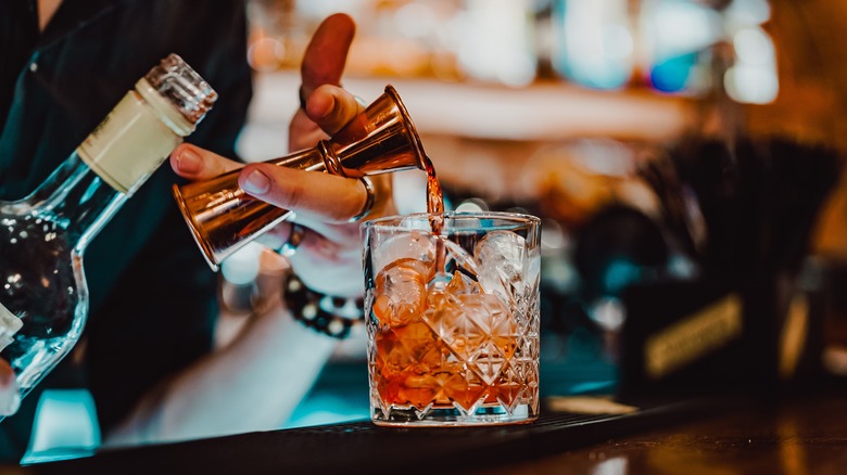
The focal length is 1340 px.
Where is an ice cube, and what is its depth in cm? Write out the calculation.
Position in the image: (502, 265)
Edge pixels: (497, 231), (506, 304)
Apparent size = √((506 - 497)² + (304 - 231)²) = 74 px
True size ≈ 3.3 cm
Distance from the camera = focal length · true size / apparent size = 1340 · 3.3 / 74 = 59.8 cm
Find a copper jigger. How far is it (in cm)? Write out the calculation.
Position in the image: (334, 156)
Edge pixels: (191, 230), (413, 124)
Apparent size = √((413 - 191)² + (230 - 124)²) = 246 px
True size ≈ 11.3 cm
Distance from the camera = focal length · true size / apparent size = 1340 · 11.3 / 246 = 61.6 cm
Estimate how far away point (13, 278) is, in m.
0.617
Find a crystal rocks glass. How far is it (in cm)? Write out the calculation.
Position in the image: (453, 318)
Edge pixels: (453, 214), (453, 424)
Apparent size = 424 - 214 = 210 px
True size ≈ 9.4 cm
Distance from the camera = focal length · true size / apparent size = 1340 · 9.4 / 210 = 60.0 cm
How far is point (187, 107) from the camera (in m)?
0.580
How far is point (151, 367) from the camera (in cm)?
93.3
